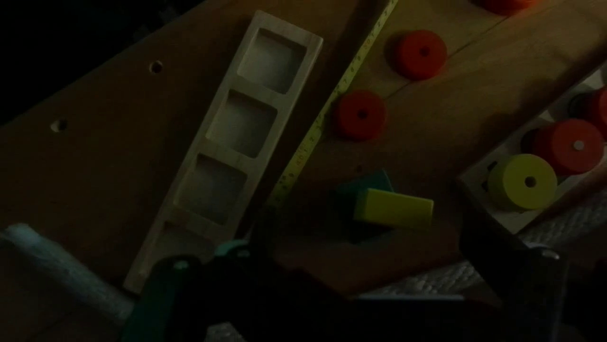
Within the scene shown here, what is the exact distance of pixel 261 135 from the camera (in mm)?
254

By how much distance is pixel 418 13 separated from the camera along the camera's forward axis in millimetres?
272

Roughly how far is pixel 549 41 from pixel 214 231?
0.291 metres

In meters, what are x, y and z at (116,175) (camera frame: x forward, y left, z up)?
(0.253, 0.137, -0.001)

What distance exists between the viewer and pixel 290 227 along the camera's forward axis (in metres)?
0.251

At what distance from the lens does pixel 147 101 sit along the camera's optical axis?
259mm

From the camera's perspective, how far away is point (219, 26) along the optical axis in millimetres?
267

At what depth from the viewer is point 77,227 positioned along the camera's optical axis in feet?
0.813

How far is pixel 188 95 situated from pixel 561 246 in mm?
289

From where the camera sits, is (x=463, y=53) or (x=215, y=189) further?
(x=463, y=53)

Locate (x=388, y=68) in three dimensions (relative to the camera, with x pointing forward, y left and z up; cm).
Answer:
(26.6, -6.4, 8.0)

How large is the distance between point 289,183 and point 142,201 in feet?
0.351

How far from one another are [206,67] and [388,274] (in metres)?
0.204

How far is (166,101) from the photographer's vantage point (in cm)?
26.0

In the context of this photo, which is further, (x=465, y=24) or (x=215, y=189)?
(x=465, y=24)

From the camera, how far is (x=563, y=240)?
24.0 centimetres

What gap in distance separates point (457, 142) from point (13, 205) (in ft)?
1.070

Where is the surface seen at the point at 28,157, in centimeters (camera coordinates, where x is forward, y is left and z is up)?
(25.3, 20.1, 1.1)

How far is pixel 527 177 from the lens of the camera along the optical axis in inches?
8.98

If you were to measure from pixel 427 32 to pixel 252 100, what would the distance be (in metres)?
0.140
